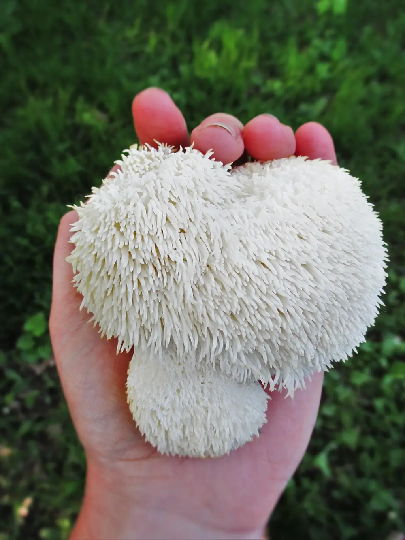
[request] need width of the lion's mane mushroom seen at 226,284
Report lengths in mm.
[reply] 99 millimeters
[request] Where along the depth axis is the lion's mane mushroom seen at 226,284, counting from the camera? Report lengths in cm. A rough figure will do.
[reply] 19 centimeters
